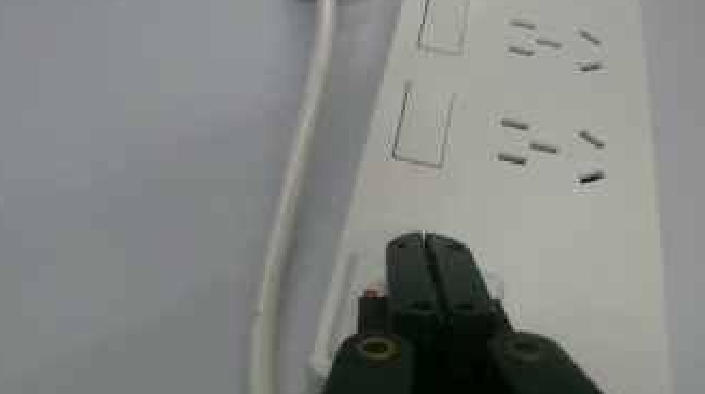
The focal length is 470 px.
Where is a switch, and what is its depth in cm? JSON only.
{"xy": [417, 145], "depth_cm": 13.0}
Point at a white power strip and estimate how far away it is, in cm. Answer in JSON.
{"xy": [507, 166], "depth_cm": 13.0}
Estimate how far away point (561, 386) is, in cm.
6.2
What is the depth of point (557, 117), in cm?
13.9
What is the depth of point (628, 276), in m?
0.118
